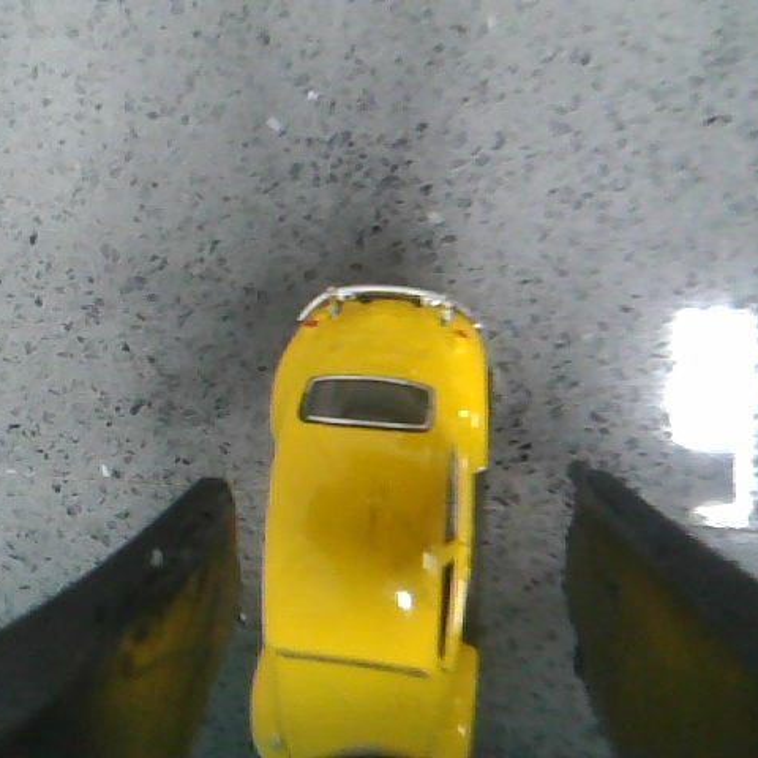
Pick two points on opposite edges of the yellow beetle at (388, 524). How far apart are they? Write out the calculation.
True size ≈ 3.5 cm
Edges: (267, 519), (472, 528)
Size in pixels = √((472 - 267)² + (528 - 519)²) = 205 px
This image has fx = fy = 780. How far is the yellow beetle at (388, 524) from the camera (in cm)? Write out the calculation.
Distance from the camera = focal length × true size / size in pixels = 780 × 3.5 / 205 = 13.3 cm
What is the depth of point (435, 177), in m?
0.177
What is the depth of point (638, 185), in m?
0.171
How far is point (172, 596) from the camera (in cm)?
8.7
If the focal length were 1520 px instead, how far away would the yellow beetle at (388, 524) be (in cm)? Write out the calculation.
Distance from the camera = focal length × true size / size in pixels = 1520 × 3.5 / 205 = 26.0 cm
